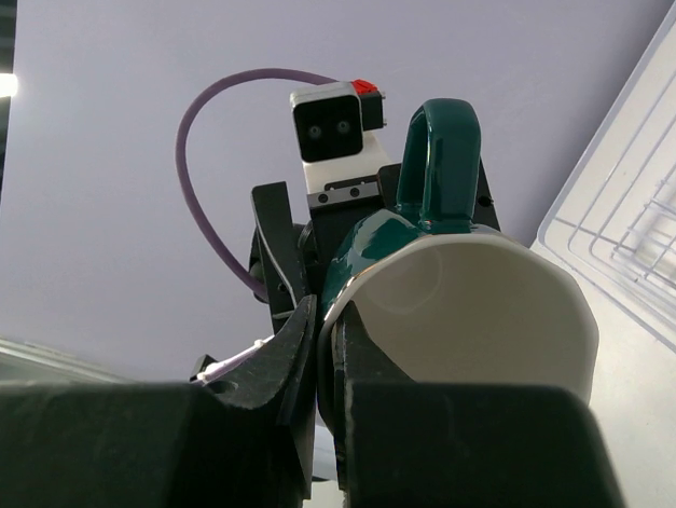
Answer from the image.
Q: How far are point (168, 150) and point (611, 241) from each other in cm?
A: about 66.6cm
Q: 100cm — is point (438, 12) closer than that to the camera?
A: yes
Q: Between point (322, 160) and point (611, 241), which is at greater depth?
A: point (611, 241)
Q: Depth difference? point (91, 81) vs. point (449, 282). (in cm)
A: about 47.1cm
Q: depth from camera for point (594, 293)
(in cm)
A: about 54.3cm
